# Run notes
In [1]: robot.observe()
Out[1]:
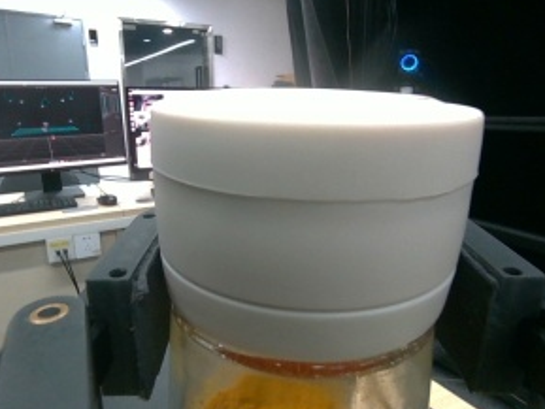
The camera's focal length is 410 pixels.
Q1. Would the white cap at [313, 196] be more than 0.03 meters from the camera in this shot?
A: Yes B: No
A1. A

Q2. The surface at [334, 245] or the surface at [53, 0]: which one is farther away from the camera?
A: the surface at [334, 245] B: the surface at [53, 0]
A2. B

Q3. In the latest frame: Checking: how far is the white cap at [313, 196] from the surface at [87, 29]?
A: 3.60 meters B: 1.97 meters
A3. A

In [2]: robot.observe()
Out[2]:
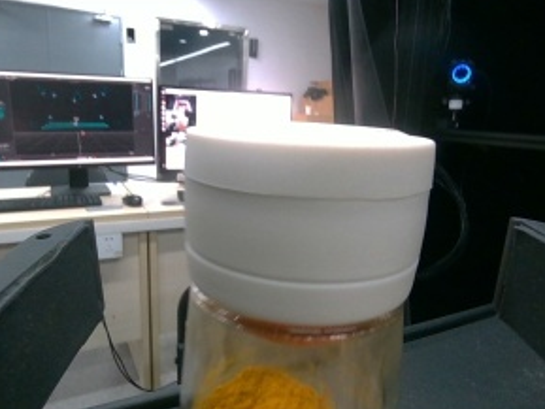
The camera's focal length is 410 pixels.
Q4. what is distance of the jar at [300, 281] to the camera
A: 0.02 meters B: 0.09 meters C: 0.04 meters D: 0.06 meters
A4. B

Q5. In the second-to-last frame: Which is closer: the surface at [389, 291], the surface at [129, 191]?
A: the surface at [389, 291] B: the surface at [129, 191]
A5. A

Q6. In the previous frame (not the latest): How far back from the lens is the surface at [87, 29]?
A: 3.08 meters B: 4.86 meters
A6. A

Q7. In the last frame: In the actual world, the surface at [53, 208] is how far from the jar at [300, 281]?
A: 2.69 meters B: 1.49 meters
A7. B

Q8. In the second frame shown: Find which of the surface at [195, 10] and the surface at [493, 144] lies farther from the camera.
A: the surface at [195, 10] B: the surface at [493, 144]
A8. A

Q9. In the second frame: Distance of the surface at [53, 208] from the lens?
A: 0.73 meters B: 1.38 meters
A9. B

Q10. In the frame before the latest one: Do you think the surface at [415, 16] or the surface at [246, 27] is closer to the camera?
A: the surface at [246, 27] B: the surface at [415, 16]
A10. B

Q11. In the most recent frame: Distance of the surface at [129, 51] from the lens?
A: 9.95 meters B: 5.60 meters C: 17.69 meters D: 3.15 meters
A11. D

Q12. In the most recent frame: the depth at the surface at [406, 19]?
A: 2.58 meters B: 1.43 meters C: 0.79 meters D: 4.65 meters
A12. B

